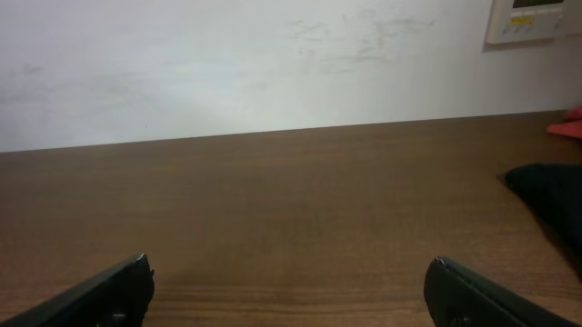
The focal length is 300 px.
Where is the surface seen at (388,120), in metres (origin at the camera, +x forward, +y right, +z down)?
(0.619, 0.211, -0.088)

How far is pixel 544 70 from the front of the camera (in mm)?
558

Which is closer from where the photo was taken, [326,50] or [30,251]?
[30,251]

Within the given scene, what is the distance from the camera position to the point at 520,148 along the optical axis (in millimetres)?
475

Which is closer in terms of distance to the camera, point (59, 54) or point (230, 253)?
point (230, 253)

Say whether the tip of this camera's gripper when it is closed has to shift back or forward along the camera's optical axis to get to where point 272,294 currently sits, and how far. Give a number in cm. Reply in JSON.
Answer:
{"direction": "forward", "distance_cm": 19.0}

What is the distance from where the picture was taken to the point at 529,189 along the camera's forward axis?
0.359 metres

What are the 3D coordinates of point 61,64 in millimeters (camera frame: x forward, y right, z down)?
(579, -450, -194)

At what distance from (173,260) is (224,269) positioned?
6.5 centimetres

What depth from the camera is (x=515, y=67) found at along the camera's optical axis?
1.831 feet

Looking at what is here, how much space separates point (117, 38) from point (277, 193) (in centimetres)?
43.2

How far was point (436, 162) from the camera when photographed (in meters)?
0.464

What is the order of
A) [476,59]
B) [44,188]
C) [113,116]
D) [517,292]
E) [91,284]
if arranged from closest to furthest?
[91,284] < [517,292] < [44,188] < [476,59] < [113,116]

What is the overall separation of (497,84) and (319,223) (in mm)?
485

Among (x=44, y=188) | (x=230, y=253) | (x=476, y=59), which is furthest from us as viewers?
(x=476, y=59)

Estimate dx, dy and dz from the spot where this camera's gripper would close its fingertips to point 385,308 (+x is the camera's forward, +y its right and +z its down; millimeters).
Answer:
(167, 86, 95)

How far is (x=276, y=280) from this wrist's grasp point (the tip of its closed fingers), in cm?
22.1

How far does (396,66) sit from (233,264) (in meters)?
0.468

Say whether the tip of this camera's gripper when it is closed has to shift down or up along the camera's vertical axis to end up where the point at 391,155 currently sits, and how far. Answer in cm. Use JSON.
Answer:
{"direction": "up", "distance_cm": 4.6}

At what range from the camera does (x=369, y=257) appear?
313mm

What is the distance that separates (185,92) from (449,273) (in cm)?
60.3

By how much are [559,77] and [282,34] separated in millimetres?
539

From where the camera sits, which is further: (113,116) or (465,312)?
(113,116)

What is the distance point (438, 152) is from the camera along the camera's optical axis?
48.9 centimetres

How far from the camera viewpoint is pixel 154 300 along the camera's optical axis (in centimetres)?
29.1

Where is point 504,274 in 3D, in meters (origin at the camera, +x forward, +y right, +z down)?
(0.279, 0.206, 0.108)

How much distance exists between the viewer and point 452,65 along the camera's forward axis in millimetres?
561
